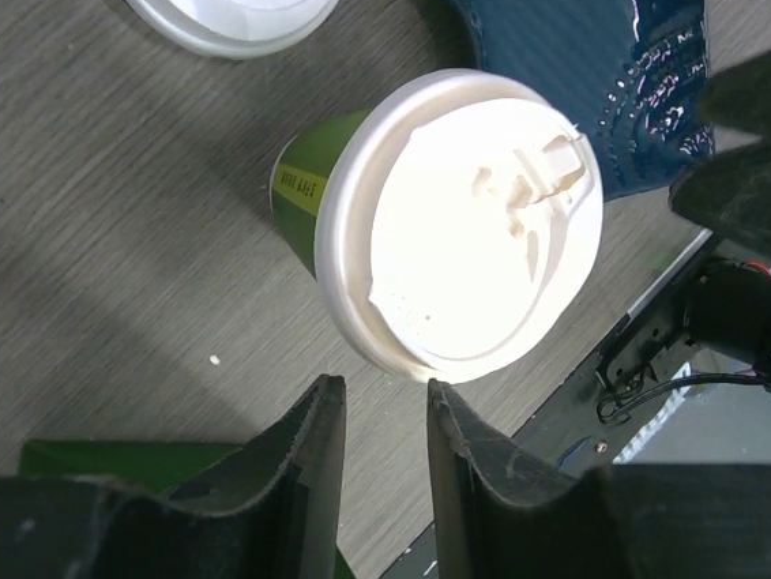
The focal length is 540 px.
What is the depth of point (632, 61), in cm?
28.3
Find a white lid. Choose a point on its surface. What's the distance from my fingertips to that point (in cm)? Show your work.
Where the fingertips would meet: pixel (384, 386), depth ~ 14.9 cm
White lid: pixel (486, 235), depth ~ 14.4 cm
Forward = object depth - fingertip depth = 14.4 - 14.9 = -0.5 cm
Right of the fingertips ~ 2.8 cm
Down from the fingertips ~ -4.1 cm
Total distance = sqrt(forward**2 + right**2 + down**2) = sqrt((-0.5)**2 + 2.8**2 + (-4.1)**2) = 5.0 cm
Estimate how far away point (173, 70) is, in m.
0.200
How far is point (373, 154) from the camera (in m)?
0.127
